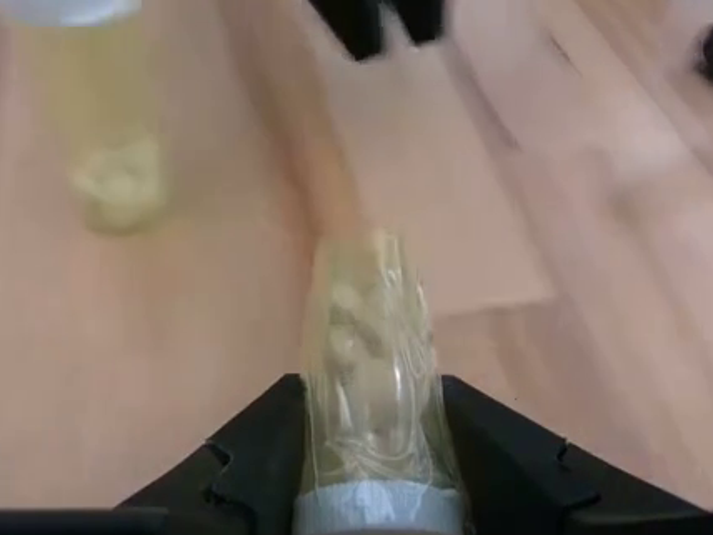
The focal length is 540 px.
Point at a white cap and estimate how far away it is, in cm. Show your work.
Location: (382, 527)
Edge pixels: (294, 526), (462, 526)
Apparent span = 462 - 294 = 168 px
Real span: about 2.4 cm
Distance = focal length * real span / apparent span = 540 * 2.4 / 168 = 7.7 cm
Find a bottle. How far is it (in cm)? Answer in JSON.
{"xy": [82, 44], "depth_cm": 8.7}
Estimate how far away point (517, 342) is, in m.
0.126
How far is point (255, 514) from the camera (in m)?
0.061
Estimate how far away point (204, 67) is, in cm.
16.5
